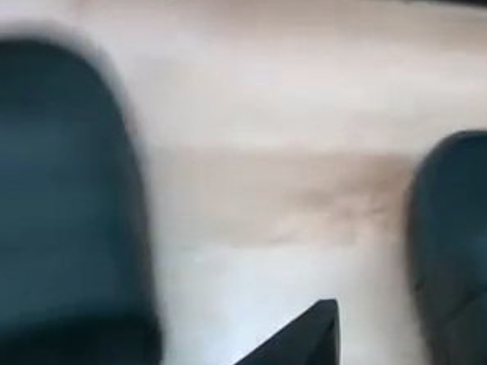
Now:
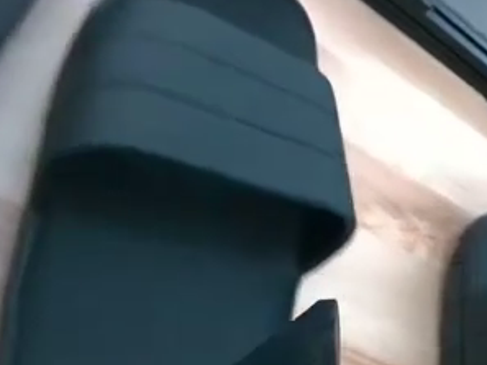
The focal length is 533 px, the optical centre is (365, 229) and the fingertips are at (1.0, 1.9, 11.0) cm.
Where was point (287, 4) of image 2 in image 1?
[45, 53]
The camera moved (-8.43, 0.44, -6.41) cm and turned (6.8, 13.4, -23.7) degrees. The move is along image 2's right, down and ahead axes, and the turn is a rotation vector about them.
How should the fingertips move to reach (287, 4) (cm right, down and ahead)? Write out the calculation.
In image 1: (45, 53)
Lens distortion: small
Corrected for the turn = (45, 53) rotated by (-6.8, -13.4, 23.7) degrees = (-24, -56)
Disparity in x = -24 − 287 = -311 px
Pixels from centre = -24 − 365 = -389 px
Depth = (focal length × move right − pixels from centre × move ahead) / disparity = (533 × (-8.43) − (-389) × (-6.41)) / (-311) = (-4493.19 − 2493.49) / (-311) = -6986.68 / (-311) = 22.5 cm
Right of the camera = (x − centre x) × depth / focal length = (287 − 365) × 22.5 / 533 = -3.3 cm
Down from the camera = (y − centre y) × depth / focal length = (4 − 229) × 22.5 / 533 = -9.5 cm
Offset = (right, down, depth) − fingertips = (-3.3, -9.5, 22.5) − (1.0, 1.9, 11.0) = (-4.3, -11.4, 11.5) cm
Between the fingers? no
